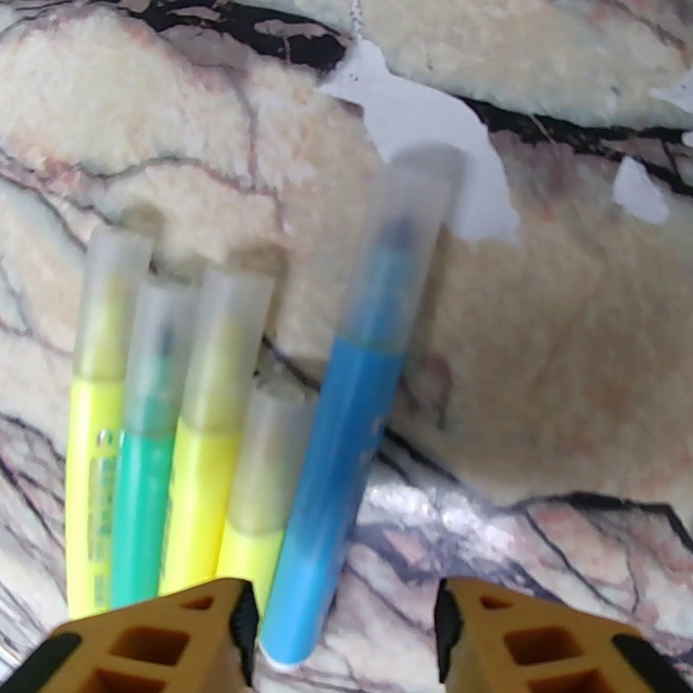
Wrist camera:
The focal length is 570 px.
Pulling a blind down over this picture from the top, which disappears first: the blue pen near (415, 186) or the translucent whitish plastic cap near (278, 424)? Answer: the blue pen
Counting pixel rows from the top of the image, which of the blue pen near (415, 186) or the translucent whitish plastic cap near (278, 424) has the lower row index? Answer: the blue pen
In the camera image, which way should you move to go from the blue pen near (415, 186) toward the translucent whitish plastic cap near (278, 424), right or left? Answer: left
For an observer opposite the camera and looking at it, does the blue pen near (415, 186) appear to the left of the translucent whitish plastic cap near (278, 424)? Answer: yes
